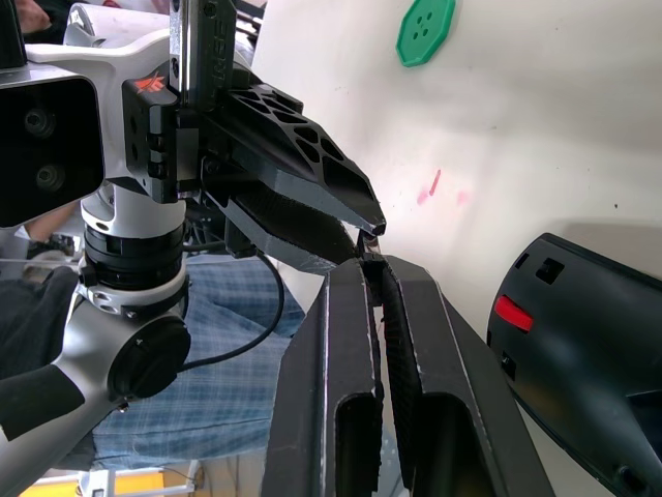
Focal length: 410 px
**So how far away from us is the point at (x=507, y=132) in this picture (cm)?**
It's about 18.2cm away.

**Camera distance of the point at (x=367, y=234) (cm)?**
It's roughly 10.8cm from the lens.

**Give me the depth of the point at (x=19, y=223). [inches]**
It's about 4.6in away.

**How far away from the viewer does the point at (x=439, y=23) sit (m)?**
It's 0.226m away.

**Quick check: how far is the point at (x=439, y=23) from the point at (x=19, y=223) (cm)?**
~22.4cm

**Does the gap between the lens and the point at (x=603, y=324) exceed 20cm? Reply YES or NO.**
NO.

